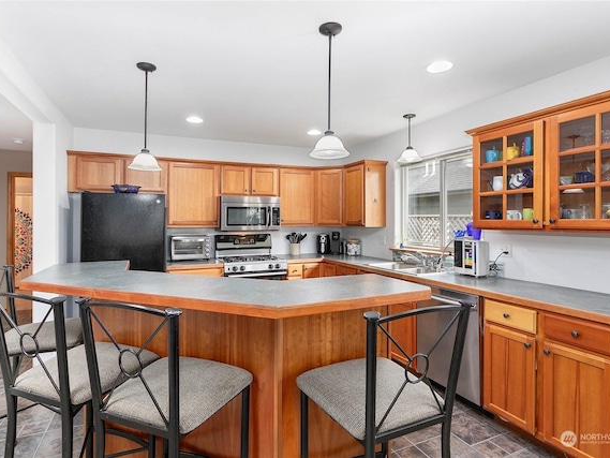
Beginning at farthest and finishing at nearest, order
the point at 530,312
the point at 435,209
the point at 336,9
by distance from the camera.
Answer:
the point at 435,209
the point at 530,312
the point at 336,9

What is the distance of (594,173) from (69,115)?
4.55 meters

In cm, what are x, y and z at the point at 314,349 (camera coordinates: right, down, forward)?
(4, 58, 176)

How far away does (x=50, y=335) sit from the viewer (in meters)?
2.11

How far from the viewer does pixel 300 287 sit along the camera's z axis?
184 cm

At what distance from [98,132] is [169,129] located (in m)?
0.87

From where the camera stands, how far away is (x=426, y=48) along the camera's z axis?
235 centimetres

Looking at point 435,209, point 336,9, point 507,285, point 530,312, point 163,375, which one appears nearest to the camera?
point 163,375

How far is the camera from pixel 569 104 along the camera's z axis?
2379 mm

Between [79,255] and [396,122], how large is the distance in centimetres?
378

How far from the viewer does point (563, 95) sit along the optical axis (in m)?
2.73

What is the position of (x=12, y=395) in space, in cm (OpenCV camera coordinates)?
(-130, 74, 159)

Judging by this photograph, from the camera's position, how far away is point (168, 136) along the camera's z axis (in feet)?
15.2

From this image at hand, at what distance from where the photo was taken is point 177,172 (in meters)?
4.37

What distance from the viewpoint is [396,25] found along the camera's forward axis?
6.80 ft

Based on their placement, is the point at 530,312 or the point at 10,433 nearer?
the point at 10,433

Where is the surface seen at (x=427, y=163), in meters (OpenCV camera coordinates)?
(1.38, -0.74, 4.16)

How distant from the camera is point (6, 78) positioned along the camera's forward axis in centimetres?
233

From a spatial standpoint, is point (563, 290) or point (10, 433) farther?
point (563, 290)

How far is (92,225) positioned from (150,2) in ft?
8.16

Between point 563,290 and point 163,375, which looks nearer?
point 163,375

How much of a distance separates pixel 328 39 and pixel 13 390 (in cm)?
244

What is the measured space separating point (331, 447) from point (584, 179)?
2.23m
